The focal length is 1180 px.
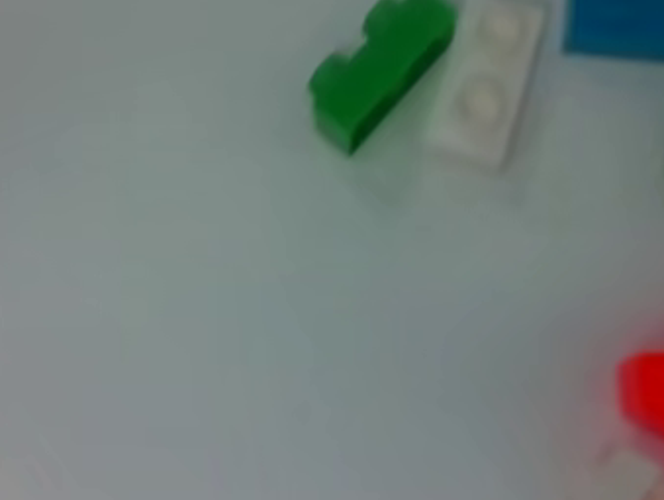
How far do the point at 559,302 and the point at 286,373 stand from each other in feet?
0.17

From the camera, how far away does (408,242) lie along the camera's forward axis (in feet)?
0.75

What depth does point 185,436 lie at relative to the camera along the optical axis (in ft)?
0.73

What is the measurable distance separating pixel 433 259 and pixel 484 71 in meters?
0.04

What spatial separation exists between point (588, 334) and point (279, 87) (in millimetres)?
77

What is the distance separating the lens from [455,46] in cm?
22.5

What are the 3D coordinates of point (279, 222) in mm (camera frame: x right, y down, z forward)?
(-10, -5, 229)

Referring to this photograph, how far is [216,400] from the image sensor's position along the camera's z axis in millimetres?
222

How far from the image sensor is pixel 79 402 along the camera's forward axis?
22.3cm

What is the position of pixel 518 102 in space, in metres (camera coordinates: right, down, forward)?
(0.035, -0.028, 0.223)

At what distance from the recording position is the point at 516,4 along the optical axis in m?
0.23

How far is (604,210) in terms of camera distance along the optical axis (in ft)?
0.75

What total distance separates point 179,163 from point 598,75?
0.08 m

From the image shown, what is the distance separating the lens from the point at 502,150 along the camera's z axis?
22.2 cm

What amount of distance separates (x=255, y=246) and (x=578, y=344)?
2.52 inches

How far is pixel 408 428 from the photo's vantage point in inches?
8.70

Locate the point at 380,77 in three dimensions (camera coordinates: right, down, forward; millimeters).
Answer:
(9, -32, 219)

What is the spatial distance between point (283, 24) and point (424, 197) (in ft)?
0.15
